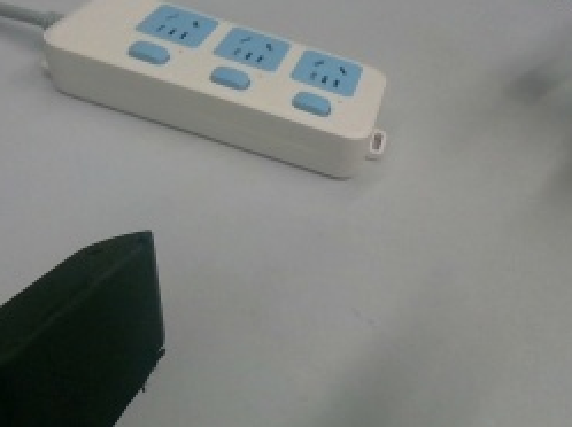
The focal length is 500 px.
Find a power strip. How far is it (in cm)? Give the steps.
Position in the image: (187, 70)
Endpoints: (52, 27), (378, 129)
Span in pixels = √((378 - 52)² + (129 - 27)²) = 342 px
Real span ≈ 16.7 cm
Depth = focal length · real span / span in pixels = 500 · 16.7 / 342 = 24.4 cm
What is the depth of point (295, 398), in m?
0.18
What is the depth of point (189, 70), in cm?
24.3
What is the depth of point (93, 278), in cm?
7.1
